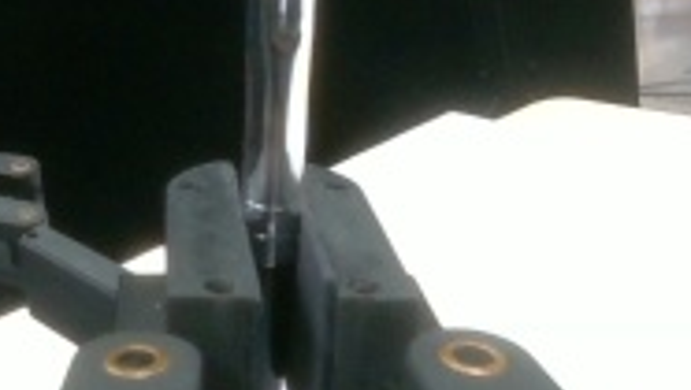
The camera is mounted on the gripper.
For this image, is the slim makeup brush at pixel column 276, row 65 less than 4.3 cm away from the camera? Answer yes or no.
No.
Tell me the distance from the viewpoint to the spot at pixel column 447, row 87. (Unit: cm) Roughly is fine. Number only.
159
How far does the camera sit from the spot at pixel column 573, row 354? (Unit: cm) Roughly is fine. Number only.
36
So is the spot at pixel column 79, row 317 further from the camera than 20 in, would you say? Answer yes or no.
No.
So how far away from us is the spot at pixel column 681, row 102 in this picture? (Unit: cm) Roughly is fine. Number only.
223
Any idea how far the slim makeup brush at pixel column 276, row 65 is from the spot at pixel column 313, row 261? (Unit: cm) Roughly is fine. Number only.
2
